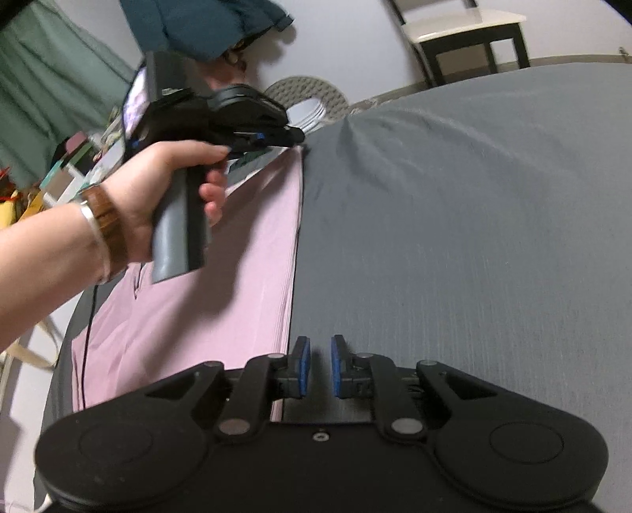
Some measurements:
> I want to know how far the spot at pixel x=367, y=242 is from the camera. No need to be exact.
232 millimetres.
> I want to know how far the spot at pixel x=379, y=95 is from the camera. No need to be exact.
1260 millimetres.
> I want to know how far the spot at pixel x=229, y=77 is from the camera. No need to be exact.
971 millimetres.
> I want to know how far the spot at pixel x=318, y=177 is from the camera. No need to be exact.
317 millimetres.
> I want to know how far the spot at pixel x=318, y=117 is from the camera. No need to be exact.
1127 millimetres.
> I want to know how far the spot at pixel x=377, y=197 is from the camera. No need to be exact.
251 millimetres.
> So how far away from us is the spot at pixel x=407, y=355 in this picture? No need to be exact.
170 millimetres.
